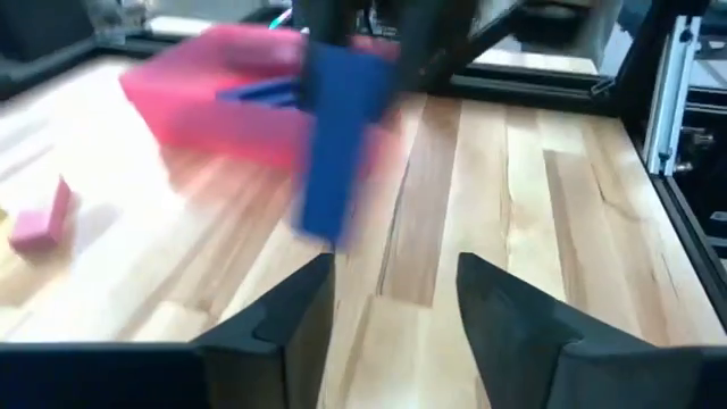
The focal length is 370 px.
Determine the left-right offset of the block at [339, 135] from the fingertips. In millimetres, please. 19 mm left
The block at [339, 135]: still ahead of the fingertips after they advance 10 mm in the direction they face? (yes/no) yes
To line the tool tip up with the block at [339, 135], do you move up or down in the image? up
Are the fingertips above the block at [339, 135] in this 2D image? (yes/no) no
